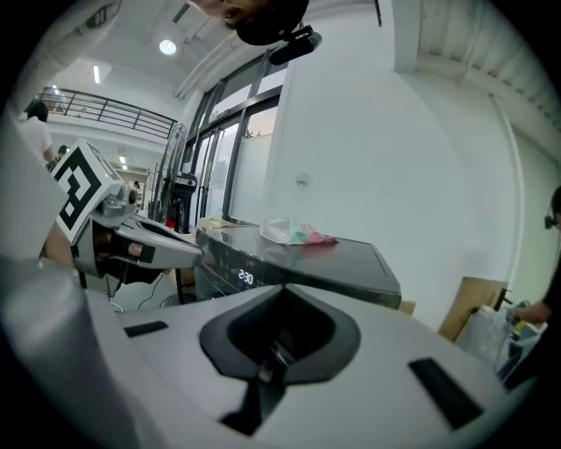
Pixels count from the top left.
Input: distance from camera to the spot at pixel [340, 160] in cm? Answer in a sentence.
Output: Its depth is about 86.5 centimetres.
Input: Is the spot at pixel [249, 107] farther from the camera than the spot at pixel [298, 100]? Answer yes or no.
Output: Yes.
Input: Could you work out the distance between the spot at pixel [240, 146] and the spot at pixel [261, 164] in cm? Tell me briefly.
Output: Just about 57.9 centimetres.
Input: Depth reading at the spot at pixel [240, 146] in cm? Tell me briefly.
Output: Depth: 176.2 centimetres.
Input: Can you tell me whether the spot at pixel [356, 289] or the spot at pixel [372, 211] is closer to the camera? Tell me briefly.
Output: The spot at pixel [356, 289], by the look of it.
